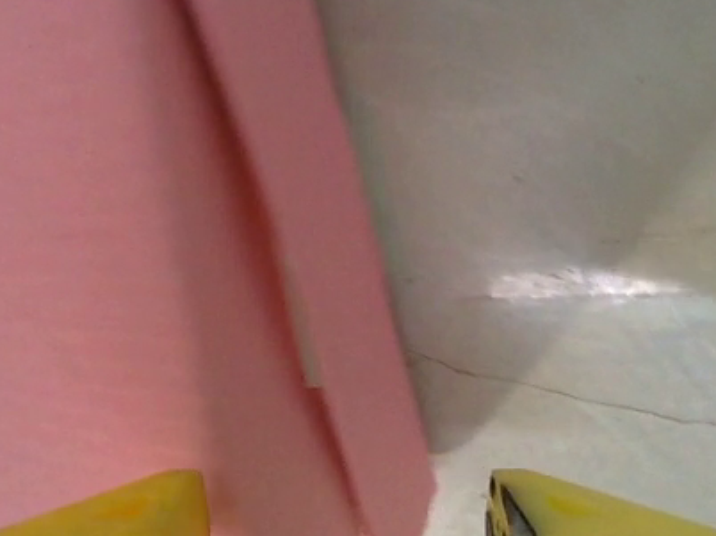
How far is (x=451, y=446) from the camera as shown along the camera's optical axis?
144 mm

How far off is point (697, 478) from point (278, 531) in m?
0.07

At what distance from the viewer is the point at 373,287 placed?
0.382 ft

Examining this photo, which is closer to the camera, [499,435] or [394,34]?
[394,34]

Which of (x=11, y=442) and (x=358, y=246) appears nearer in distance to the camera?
(x=358, y=246)

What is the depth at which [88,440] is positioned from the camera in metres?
0.13

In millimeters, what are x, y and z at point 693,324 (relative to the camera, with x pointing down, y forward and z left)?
(9, 109, -51)

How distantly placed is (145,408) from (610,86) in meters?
0.09

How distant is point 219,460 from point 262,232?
0.04 metres

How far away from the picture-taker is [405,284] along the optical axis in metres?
0.13

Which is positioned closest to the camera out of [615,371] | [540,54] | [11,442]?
[540,54]

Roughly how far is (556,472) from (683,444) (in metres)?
0.03

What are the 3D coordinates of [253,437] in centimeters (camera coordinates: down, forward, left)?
(2.7, 11.2, 1.7)

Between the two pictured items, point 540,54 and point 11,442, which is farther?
point 11,442

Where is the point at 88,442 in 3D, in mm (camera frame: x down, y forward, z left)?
(33, 131, 51)

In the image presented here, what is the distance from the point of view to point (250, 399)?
0.11 meters

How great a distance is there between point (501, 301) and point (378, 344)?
22mm

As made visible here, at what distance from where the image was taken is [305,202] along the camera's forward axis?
4.07 inches

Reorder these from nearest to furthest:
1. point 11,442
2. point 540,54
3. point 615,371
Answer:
point 540,54 < point 615,371 < point 11,442

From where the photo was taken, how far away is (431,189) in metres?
0.12

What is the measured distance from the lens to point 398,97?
4.29 inches

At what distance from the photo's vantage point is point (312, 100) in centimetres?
10.2
